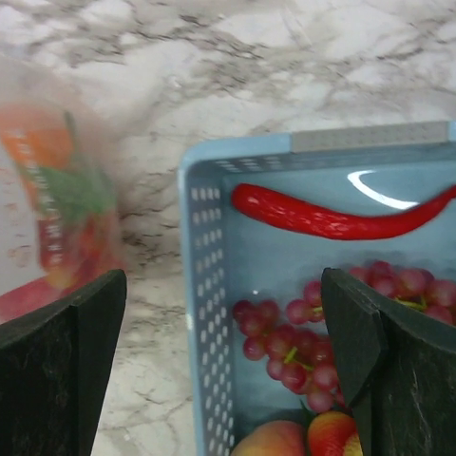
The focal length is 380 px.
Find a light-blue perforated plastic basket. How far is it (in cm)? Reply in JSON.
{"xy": [235, 256], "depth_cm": 29.5}
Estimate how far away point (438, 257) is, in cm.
26.9
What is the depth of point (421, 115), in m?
0.27
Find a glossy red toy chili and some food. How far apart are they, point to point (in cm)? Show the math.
Glossy red toy chili: at (269, 206), depth ≈ 26.2 cm
Food: at (275, 437), depth ≈ 26.0 cm
Gap across the image ≈ 16.2 cm
Depth gap = 26.2 - 26.0 = 0.2 cm
Total distance = √(gap across the image² + depth gap²) = √(16.2² + 0.2²) = 16.2 cm
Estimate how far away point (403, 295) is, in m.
0.24
